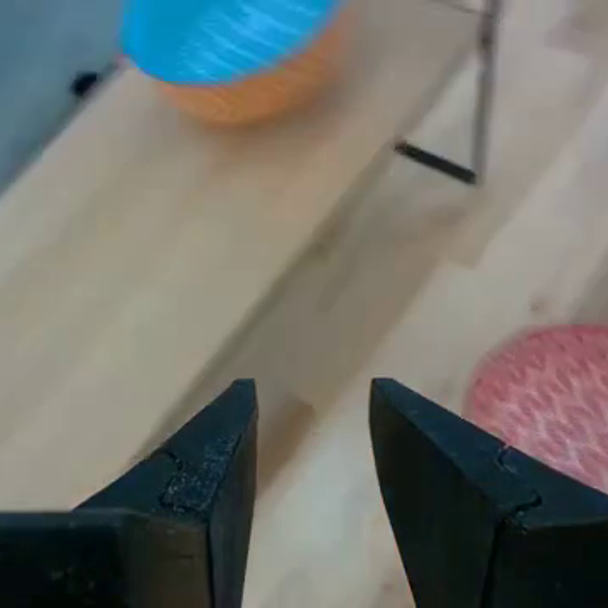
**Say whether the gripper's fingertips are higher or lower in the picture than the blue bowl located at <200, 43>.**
lower

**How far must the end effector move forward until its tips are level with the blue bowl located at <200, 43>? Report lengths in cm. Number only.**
22.2

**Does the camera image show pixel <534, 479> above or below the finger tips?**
below

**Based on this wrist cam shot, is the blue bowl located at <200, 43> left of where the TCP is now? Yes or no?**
yes

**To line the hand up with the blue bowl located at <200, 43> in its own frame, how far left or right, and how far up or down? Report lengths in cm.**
left by 4.4 and up by 9.0

